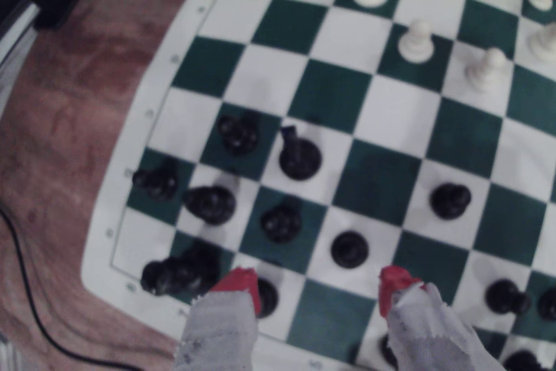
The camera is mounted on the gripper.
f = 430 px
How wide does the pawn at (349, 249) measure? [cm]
~1.7 cm
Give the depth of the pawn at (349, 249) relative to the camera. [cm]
~18.0 cm
